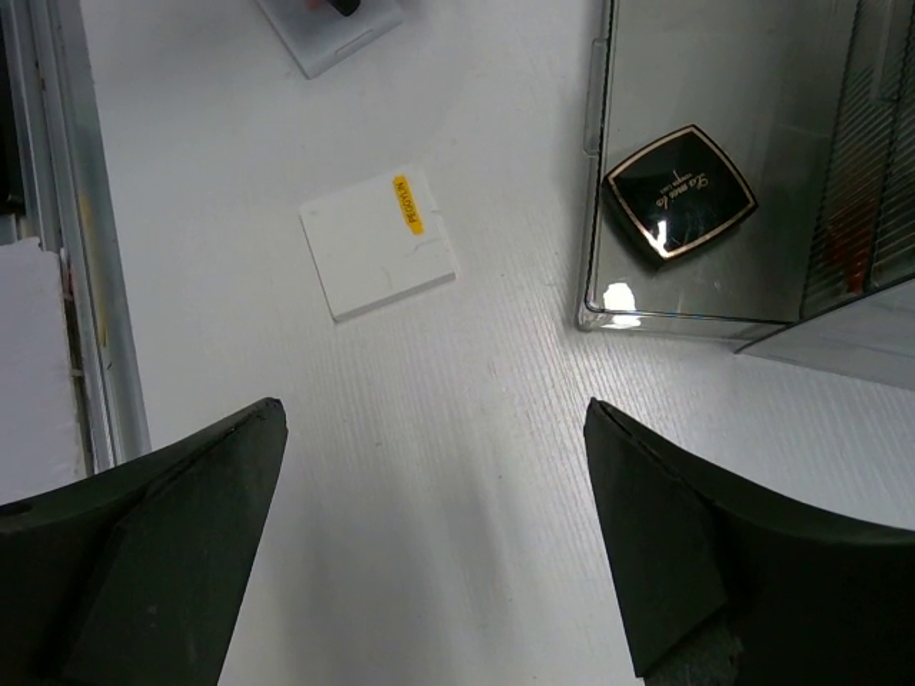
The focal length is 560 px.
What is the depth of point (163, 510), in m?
0.089
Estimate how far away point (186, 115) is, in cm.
37.3
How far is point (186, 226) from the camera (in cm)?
35.8
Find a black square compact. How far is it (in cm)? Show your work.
Position in the image: (678, 193)
Edges: (621, 226), (731, 162)
Size in the image = √((731 − 621)² + (226 − 162)²) = 127 px
Real size ≈ 7.1 cm
Depth = focal length × real size ÷ size in the image = 560 × 7.1 ÷ 127 = 31.3 cm
